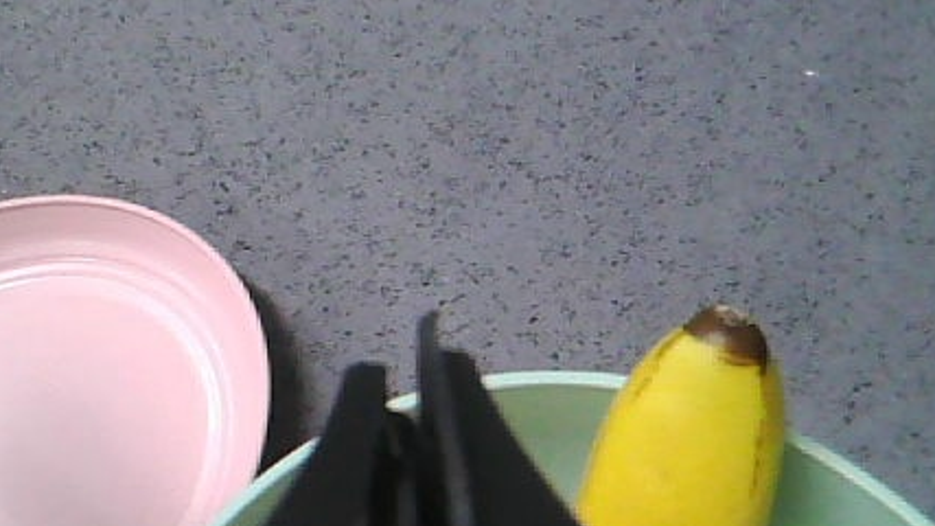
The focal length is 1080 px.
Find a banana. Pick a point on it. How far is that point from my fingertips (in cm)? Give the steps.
Where the fingertips would meet: at (419, 444), depth ≈ 11.7 cm
Banana: at (673, 500), depth ≈ 22.3 cm
Forward = object depth - fingertip depth = 22.3 - 11.7 = 10.6 cm
Right of the fingertips ≈ 5.5 cm
Down from the fingertips ≈ 4.0 cm
Straight-line distance = √(forward² + right² + down²) = √(10.6² + 5.5² + 4.0²) = 12.6 cm
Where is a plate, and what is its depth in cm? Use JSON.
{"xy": [12, 408], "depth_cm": 38.2}
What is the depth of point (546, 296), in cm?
38.9
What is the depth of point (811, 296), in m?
0.375
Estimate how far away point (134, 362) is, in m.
0.385
